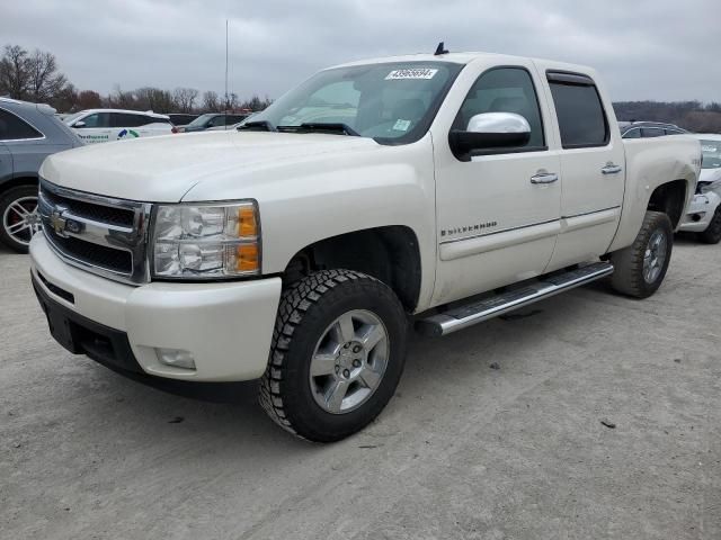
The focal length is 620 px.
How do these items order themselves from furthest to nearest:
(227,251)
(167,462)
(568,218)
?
(568,218)
(167,462)
(227,251)

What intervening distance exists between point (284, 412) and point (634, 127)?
12481mm

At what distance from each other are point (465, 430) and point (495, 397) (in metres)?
0.44

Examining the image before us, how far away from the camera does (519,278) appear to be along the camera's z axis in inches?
151

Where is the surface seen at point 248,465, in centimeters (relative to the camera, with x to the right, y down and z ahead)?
(-50, 87, 274)

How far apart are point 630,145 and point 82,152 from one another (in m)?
3.80

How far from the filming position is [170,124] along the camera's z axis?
54.9 feet

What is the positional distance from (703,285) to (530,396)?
11.4ft

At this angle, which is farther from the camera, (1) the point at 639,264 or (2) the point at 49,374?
(1) the point at 639,264

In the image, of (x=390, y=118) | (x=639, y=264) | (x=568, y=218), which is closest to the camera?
(x=390, y=118)

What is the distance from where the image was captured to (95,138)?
15.1 m

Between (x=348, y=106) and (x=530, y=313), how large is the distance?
235 centimetres

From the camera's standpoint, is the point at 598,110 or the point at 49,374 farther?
the point at 598,110

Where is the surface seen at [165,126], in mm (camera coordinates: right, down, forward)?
(-5186, -3811, 16359)

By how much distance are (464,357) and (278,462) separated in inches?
64.5

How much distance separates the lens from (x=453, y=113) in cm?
322

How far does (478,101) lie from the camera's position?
3.46 meters

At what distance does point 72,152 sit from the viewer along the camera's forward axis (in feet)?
10.3

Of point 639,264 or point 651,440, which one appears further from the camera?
point 639,264

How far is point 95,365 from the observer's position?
3711 millimetres

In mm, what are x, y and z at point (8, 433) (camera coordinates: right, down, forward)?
(-1683, 784, 2947)

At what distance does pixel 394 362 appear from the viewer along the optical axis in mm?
3018

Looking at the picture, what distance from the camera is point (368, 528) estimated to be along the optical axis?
2320 millimetres
